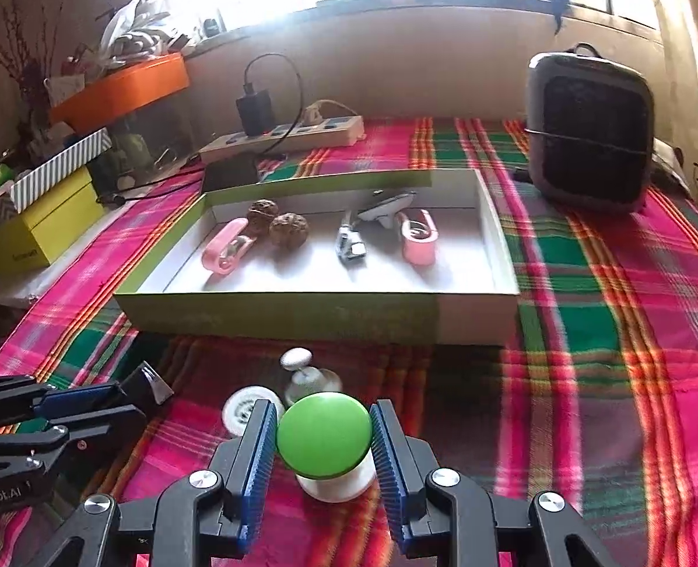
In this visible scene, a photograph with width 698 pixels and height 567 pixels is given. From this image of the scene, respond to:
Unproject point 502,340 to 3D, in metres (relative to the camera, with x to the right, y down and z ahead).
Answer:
(0.078, 0.027, 0.168)

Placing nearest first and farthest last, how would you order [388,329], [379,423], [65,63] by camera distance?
[379,423] < [388,329] < [65,63]

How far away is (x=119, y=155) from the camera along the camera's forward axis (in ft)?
1.713

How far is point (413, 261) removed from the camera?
232mm

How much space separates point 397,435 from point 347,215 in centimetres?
20.4

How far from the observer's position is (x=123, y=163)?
0.532m

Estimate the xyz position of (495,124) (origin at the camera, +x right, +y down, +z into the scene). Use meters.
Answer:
(0.229, -0.249, 0.485)

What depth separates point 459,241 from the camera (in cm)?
24.6

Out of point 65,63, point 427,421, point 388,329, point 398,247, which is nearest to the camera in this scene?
point 427,421

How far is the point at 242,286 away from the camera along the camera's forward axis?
0.802ft

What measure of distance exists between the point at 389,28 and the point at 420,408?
0.576m

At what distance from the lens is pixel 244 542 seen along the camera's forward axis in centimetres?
6.0

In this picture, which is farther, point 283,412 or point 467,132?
point 467,132

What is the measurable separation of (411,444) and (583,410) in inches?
4.07

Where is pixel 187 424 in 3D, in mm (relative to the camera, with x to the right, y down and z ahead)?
(-83, 72, 161)

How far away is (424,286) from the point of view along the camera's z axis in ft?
0.704

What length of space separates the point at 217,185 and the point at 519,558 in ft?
1.424

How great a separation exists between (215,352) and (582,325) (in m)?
0.214

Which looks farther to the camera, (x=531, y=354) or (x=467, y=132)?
(x=467, y=132)

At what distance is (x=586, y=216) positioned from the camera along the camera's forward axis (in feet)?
0.843

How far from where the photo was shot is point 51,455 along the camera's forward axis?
9.8 centimetres

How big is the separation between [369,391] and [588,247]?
0.198m
